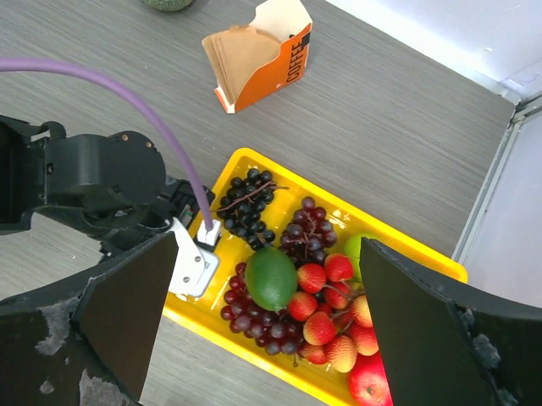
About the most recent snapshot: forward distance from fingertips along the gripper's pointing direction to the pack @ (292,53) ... 14.7 inches
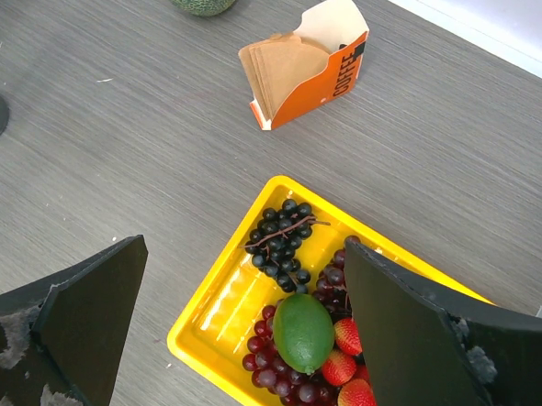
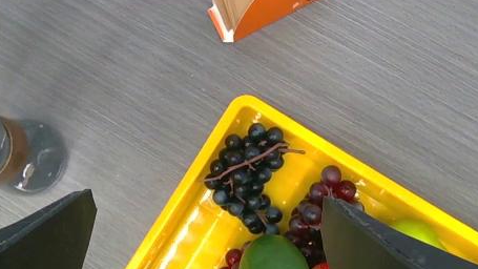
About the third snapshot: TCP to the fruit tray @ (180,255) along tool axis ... 5.0 inches
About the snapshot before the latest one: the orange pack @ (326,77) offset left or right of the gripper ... 3.7 inches to the right
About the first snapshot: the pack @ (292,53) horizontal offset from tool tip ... 1.2 inches to the right
